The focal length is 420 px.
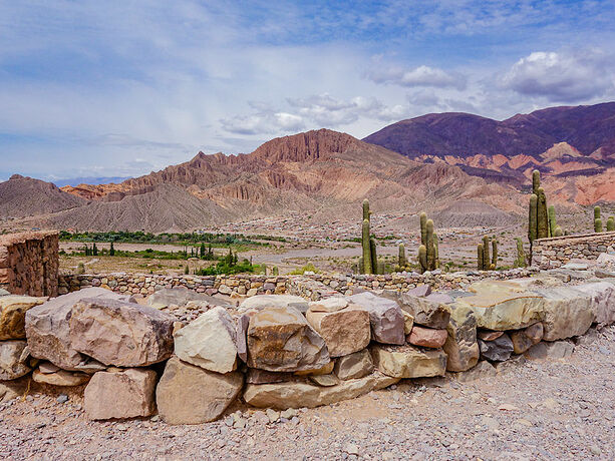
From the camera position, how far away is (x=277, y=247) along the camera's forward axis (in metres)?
59.0

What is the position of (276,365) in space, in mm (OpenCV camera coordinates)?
(-276, 1192, 3662)

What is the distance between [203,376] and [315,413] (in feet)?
3.50

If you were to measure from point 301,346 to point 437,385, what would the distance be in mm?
1562

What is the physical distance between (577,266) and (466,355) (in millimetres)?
7019

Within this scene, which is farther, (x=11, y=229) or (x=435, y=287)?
(x=11, y=229)

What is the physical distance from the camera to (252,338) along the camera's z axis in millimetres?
3620

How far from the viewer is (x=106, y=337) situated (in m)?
3.67

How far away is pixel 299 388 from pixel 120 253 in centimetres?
4580

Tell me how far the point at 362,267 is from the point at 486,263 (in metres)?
6.68

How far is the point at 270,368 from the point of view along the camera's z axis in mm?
3663

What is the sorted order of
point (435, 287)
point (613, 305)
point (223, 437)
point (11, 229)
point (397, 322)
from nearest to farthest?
point (223, 437)
point (397, 322)
point (613, 305)
point (435, 287)
point (11, 229)

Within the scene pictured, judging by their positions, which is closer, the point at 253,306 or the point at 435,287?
the point at 253,306

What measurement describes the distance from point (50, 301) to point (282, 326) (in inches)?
97.7

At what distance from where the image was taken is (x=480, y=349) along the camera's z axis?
179 inches

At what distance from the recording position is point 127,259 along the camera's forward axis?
38954 millimetres

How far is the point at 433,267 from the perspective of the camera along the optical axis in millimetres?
21186

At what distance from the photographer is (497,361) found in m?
4.62

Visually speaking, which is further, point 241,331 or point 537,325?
point 537,325

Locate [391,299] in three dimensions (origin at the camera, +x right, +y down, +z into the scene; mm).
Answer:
(923, 757, 4593)

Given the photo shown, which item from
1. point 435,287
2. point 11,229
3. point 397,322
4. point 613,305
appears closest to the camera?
point 397,322

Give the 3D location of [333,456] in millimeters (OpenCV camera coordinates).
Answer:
(201, 1764, 3245)

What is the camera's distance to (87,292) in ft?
16.2
